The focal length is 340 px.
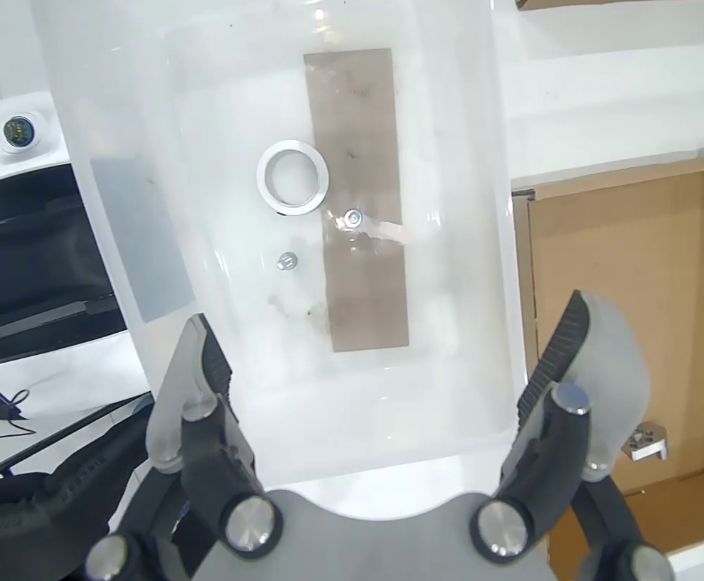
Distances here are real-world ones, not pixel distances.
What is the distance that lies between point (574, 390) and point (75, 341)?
81.4cm

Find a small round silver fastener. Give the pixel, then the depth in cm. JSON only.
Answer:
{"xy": [352, 218], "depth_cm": 25.3}

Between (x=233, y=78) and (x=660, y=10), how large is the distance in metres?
0.310

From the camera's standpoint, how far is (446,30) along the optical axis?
0.224m

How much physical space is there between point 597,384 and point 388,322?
19.5cm

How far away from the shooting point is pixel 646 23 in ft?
0.723

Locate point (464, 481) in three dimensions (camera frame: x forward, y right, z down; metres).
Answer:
(0.309, 0.109, 0.179)

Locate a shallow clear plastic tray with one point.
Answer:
[120, 148]

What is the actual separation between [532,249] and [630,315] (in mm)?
109

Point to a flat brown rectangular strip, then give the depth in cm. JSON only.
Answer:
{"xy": [355, 114], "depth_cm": 23.7}

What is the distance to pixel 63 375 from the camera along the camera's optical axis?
67.0cm

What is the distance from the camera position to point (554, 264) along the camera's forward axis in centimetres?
25.5

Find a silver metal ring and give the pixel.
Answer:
(294, 209)

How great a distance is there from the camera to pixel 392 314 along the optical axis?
0.890 ft

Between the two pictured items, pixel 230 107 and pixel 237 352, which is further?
pixel 237 352

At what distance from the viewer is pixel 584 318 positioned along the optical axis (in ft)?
0.288

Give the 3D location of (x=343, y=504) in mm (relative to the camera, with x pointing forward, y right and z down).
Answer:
(311, -6, 200)

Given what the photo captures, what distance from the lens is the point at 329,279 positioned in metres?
0.264

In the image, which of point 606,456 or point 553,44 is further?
point 553,44

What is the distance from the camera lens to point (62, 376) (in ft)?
2.203
